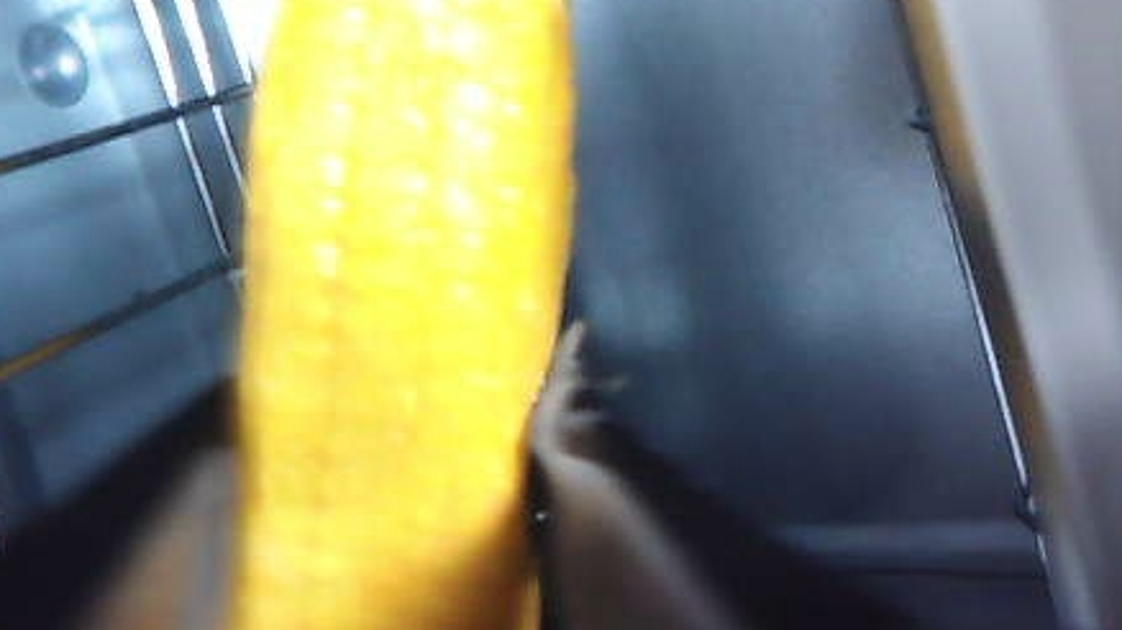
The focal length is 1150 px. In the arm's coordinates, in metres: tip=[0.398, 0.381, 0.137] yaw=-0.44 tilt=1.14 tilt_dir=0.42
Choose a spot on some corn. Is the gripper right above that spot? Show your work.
Corn: pixel (403, 341)
Where the gripper would land: (396, 406)
Gap right in the image ≈ -0.022 m
Gap up in the image ≈ 0.001 m
Image right, in the arm's axes = (cos(yaw), sin(yaw)) = (cos(-0.44), sin(-0.44)) = (0.905, -0.426)
Image up, in the arm's axes = (-sin(yaw), cos(yaw)) = (0.426, 0.905)
Move = gap right * image right + gap up * image up = -0.022 * (0.905, -0.426) + 0.001 * (0.426, 0.905) = (-0.019, 0.010) m
Target = tip + move = (0.398, 0.381) + (-0.019, 0.010) = (0.379, 0.391) m
Length of the move = sqrt((-0.019)^2 + 0.010^2) = 0.021 m
Lined up (within 0.02 m)? 0.021 >= 0.02, so no
